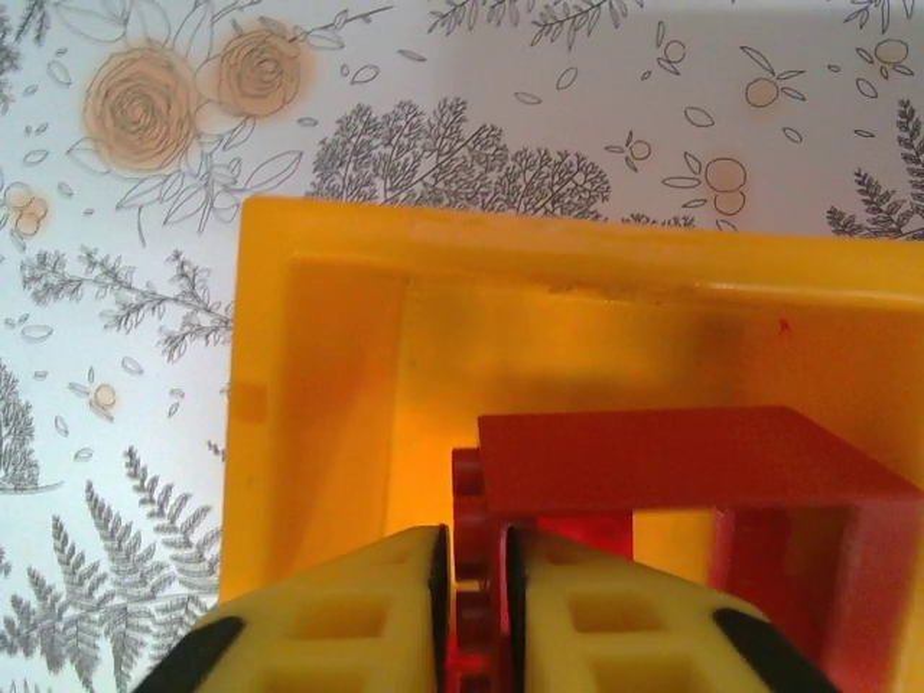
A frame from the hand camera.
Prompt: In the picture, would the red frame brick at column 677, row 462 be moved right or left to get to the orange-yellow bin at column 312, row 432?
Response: left

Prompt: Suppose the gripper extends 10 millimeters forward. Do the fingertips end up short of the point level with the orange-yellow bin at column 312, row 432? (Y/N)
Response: Y

